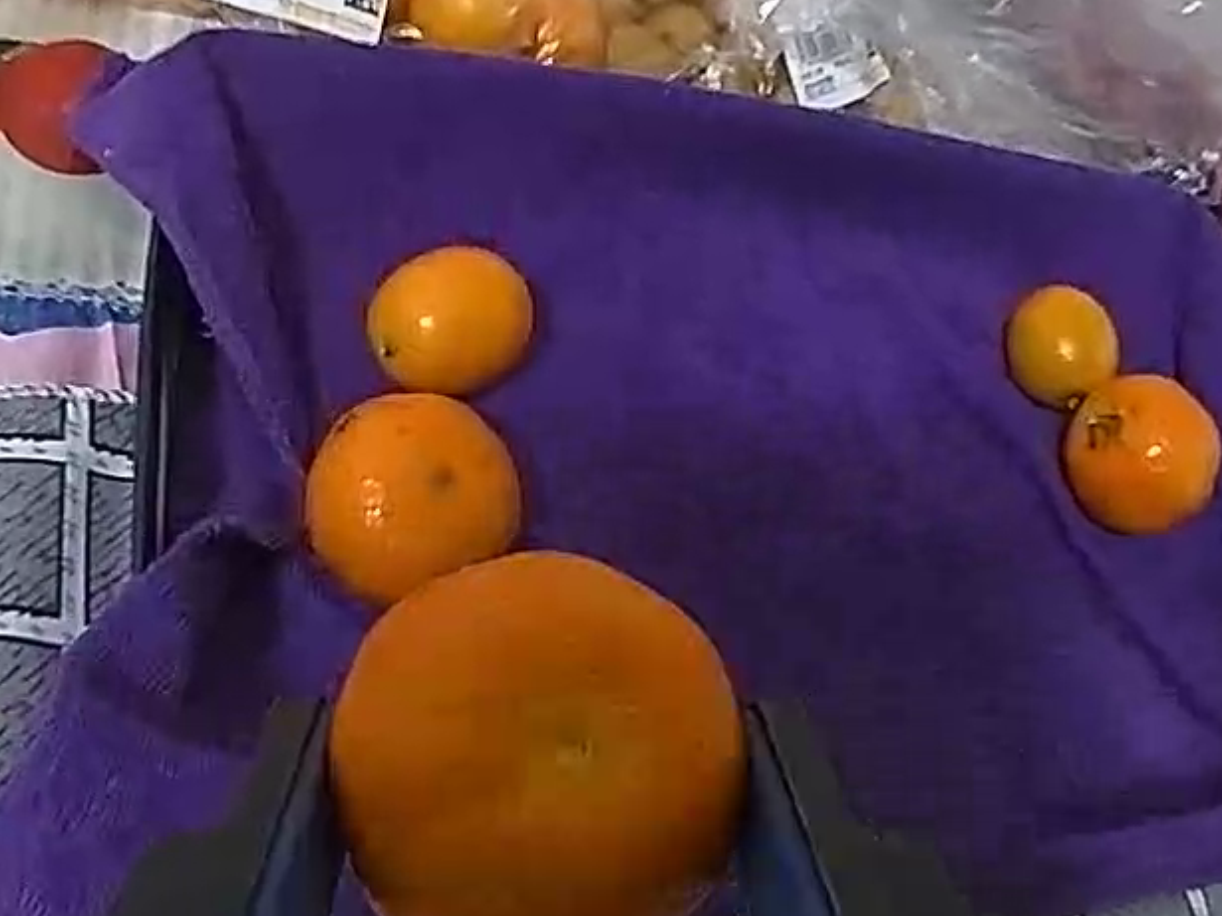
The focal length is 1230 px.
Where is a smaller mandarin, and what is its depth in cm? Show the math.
Position in the image: (414, 497)
Edge pixels: (305, 536), (506, 446)
Size in pixels = sqrt((506 - 305)**2 + (536 - 446)**2) = 220 px
Real size ~ 4.2 cm
Distance = focal length * real size / size in pixels = 1230 * 4.2 / 220 = 23.5 cm
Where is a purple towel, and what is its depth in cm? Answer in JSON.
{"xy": [758, 632], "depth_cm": 26.1}
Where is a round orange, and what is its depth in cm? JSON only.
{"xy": [539, 762], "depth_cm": 10.2}
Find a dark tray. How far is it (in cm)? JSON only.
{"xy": [161, 394], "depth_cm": 22.1}
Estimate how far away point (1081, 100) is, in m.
0.36
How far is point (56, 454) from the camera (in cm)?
23.6
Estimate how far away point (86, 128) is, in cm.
25.6
